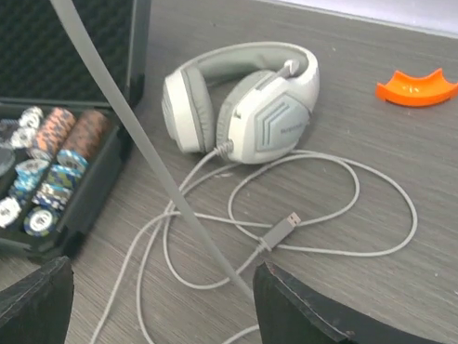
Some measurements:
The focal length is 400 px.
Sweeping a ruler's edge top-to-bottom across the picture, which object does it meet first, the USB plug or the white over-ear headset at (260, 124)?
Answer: The white over-ear headset
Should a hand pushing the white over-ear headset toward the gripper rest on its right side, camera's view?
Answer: Yes
